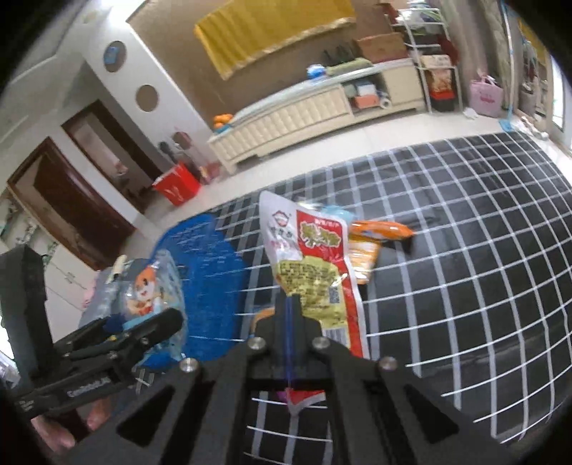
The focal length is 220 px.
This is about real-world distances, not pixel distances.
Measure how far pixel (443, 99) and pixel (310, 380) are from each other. 180.9 centimetres
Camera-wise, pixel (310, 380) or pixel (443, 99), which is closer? Pixel (310, 380)
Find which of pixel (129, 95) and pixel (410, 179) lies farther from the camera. Pixel (129, 95)
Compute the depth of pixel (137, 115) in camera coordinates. 161.9 centimetres
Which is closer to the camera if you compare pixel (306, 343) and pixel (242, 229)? Pixel (306, 343)
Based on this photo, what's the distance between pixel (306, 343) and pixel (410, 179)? 39.6 centimetres
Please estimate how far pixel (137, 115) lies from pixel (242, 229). 227.2 centimetres
